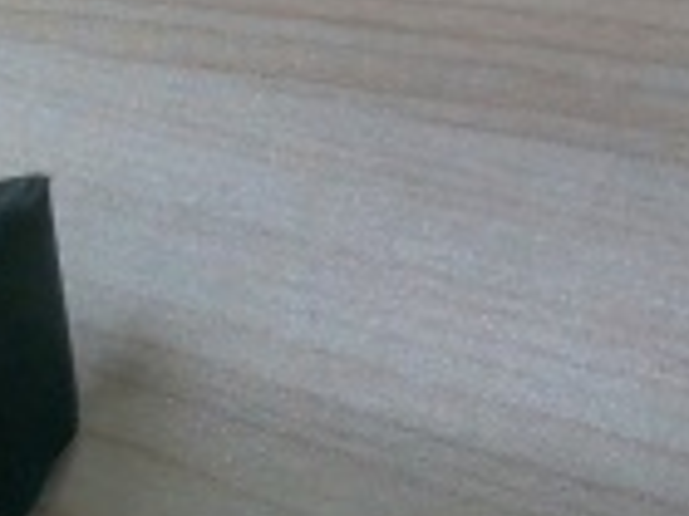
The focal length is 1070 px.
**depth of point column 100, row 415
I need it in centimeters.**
Roughly 10.2 centimeters.

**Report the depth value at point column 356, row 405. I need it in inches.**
3.9 inches, roughly.

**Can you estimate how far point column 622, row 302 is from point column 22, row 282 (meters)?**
They're about 0.052 meters apart.

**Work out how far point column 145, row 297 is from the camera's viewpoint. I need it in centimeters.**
Roughly 10.6 centimeters from the viewpoint.

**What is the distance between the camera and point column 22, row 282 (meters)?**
I'd estimate 0.081 meters.

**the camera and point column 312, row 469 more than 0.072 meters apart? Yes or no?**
yes

